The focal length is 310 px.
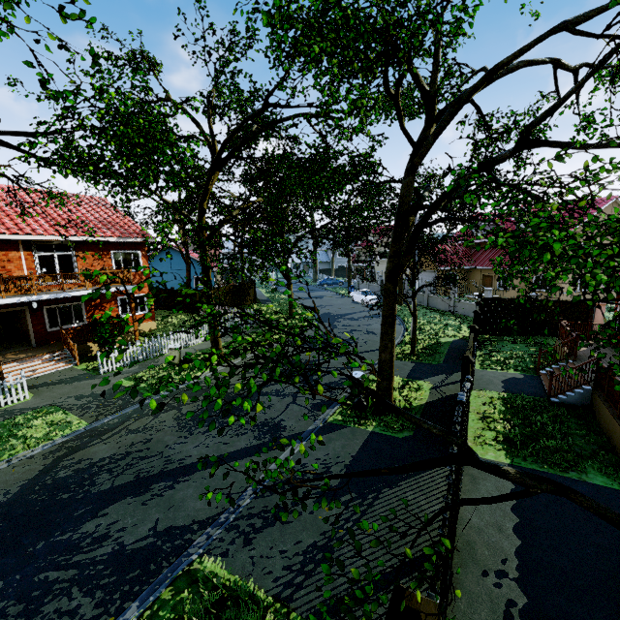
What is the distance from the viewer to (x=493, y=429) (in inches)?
371

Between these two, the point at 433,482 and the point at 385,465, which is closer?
the point at 433,482

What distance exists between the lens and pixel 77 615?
4.96m

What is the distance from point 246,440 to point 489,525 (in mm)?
6470

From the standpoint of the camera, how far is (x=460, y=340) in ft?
62.6

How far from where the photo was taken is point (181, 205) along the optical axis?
56.1 ft

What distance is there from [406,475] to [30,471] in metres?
9.99

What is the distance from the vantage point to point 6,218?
16.2m

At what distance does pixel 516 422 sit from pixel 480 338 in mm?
10313

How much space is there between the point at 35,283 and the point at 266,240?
12.5 m

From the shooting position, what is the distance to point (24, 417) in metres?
11.1

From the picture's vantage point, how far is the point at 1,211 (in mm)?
16531

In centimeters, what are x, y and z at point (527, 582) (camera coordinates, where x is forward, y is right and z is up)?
(507, 356, -446)

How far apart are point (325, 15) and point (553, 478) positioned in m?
11.5

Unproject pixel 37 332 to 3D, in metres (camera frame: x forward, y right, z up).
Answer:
(16.97, -14.93, -1.25)

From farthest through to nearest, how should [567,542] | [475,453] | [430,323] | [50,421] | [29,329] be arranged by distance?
[430,323] > [29,329] > [50,421] > [567,542] > [475,453]

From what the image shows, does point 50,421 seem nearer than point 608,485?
No

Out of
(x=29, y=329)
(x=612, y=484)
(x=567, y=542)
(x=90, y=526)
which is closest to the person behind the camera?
(x=567, y=542)

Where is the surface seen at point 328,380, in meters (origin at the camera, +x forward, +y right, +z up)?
(13.84, 0.84, -3.13)

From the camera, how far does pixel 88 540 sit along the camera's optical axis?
6.29 m

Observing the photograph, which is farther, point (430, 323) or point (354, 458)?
point (430, 323)

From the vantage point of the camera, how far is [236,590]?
17.1ft

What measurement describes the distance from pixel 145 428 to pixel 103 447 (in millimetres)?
1248
